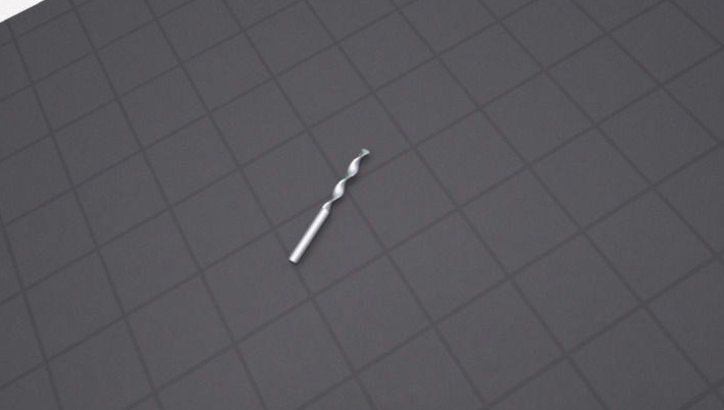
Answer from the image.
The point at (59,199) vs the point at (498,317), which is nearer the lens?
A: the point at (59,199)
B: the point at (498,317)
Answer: B
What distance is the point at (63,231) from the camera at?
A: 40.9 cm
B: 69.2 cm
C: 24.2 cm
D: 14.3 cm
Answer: C
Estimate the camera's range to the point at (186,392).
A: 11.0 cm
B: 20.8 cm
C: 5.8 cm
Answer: B
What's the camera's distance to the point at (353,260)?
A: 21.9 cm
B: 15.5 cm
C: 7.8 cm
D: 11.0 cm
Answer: A
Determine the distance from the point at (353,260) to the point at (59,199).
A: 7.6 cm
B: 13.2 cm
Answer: B
